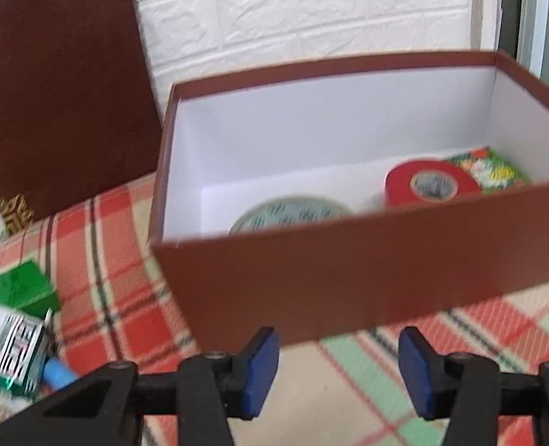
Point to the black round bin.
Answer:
Not in frame
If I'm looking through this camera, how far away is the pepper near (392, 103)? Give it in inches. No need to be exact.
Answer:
No pepper in view
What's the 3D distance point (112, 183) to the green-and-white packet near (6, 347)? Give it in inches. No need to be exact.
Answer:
About 9 in
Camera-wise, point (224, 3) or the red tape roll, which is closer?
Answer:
The red tape roll
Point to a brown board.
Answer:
(40, 91)
